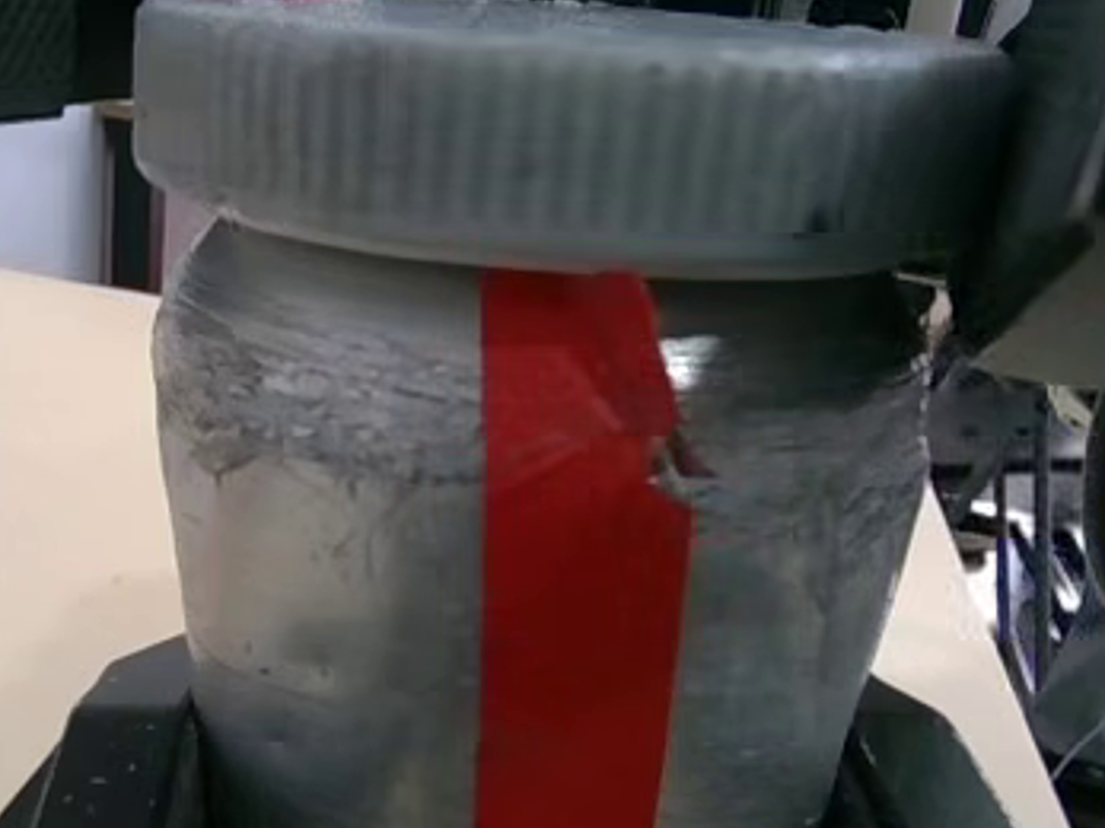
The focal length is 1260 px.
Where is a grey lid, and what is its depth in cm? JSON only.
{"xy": [390, 125], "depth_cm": 5.7}
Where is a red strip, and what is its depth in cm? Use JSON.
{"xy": [587, 542], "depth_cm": 6.1}
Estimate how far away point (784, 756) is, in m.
0.068
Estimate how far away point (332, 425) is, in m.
0.063
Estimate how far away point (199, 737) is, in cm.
7.8
